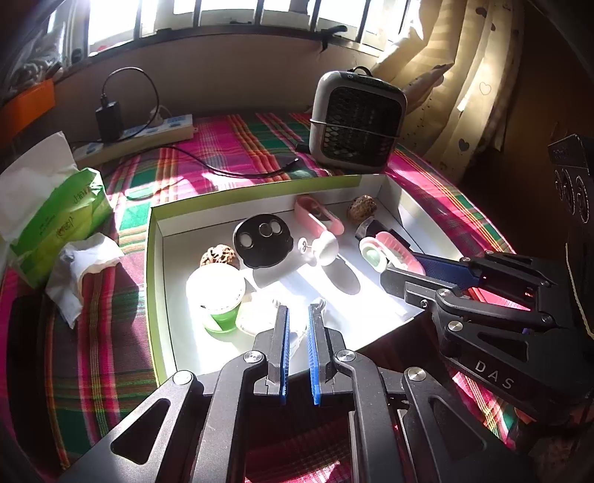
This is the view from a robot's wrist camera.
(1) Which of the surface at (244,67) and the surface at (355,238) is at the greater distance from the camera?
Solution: the surface at (244,67)
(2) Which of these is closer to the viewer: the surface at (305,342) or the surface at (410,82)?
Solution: the surface at (305,342)
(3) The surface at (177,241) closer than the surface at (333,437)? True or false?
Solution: false
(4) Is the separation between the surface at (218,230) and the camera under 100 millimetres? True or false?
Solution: false
